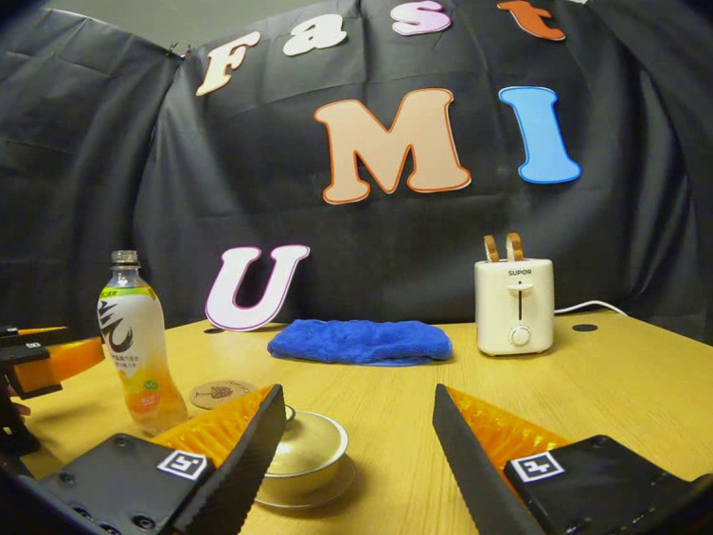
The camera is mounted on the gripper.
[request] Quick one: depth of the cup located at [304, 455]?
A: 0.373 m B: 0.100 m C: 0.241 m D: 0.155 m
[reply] D
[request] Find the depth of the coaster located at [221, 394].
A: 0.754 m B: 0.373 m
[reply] B
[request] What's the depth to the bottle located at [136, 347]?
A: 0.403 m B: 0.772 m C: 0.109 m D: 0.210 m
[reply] D
